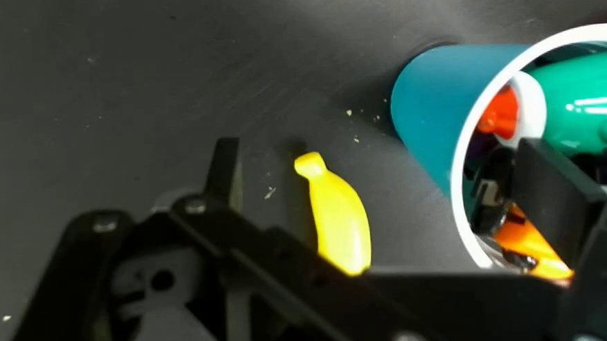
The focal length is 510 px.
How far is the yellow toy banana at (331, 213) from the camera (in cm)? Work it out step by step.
True span ≈ 2.7 cm
Opposite edges: (314, 219), (362, 205)
Apparent span = sqrt((362 - 314)^2 + (219 - 205)^2) = 50 px
Distance from the camera = focal length * true span / apparent span = 510 * 2.7 / 50 = 27.5 cm
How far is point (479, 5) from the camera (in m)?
0.28
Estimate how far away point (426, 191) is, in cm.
29.8
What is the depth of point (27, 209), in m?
0.27
